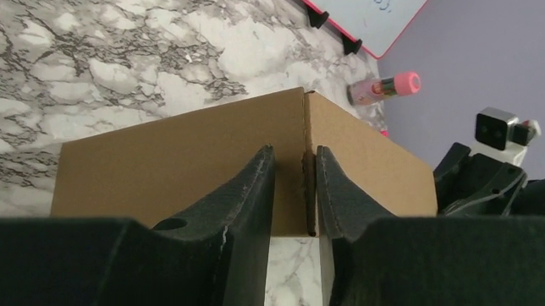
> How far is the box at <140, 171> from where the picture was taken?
Approx. 18.3 centimetres
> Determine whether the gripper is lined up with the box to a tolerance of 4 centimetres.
No
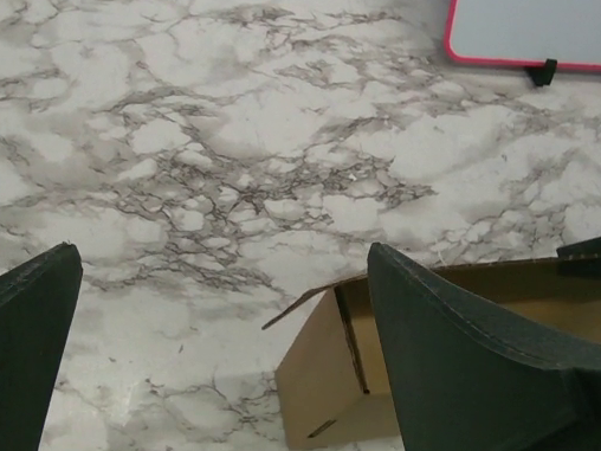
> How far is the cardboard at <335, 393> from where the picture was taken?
Approx. 27.9 centimetres
